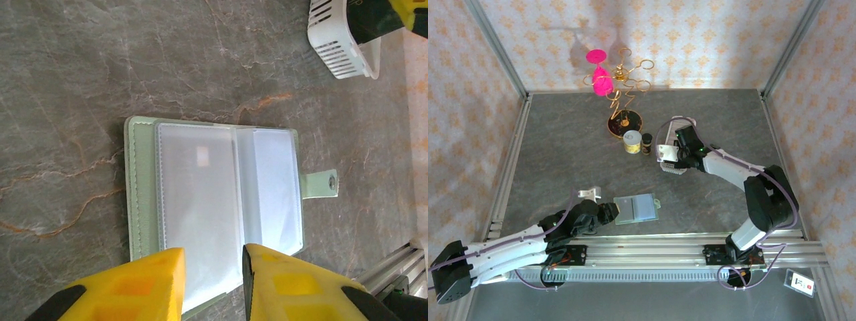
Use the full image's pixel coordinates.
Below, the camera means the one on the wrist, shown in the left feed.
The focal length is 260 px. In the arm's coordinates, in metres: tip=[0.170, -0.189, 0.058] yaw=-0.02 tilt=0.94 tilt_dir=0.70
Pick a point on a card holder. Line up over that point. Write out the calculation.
Card holder: at (214, 201)
Spot straight below the gripper: (151, 242)
Error right in the image ≈ 0.039 m
Error up in the image ≈ 0.019 m
Image right, in the arm's axes = (cos(yaw), sin(yaw)) = (cos(-0.02), sin(-0.02)) = (1.000, -0.020)
Image up, in the arm's axes = (-sin(yaw), cos(yaw)) = (0.020, 1.000)
Move = error right · image right + error up · image up = 0.039 · (1.000, -0.020) + 0.019 · (0.020, 1.000) = (0.039, 0.018) m
Target = tip + move = (0.170, -0.189) + (0.039, 0.018) = (0.209, -0.171) m
Distance to move = √(0.039² + 0.018²) = 0.043 m
Lined up before moving (within 0.02 m)? 0.043 ≥ 0.02, so no
